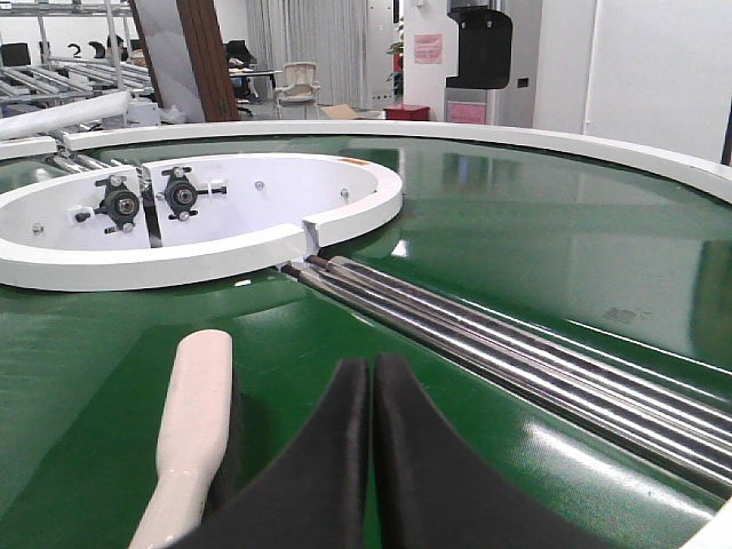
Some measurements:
Estimate how far from the lens the spot at (201, 388) is. Report lengths in mm. Just the number. Answer: 341
How far is the spot at (531, 511) from me, looking through this camera in mm? Just the number. Answer: 66
Is the camera closer to the spot at (435, 225) than to the spot at (359, 149)? Answer: Yes.
Could you estimate how far the spot at (557, 507) is from the camera in mm? Just the number. Answer: 322
Please report the distance between the lens and the spot at (299, 294). Report lengths in mm. Just the number. Answer: 603
Give me the depth of the spot at (388, 135). Report lengths in mm. Just the number. Answer: 1626
Distance between the spot at (435, 225) and the spot at (201, 388) please
Report lengths in mm. Just the number. Answer: 529
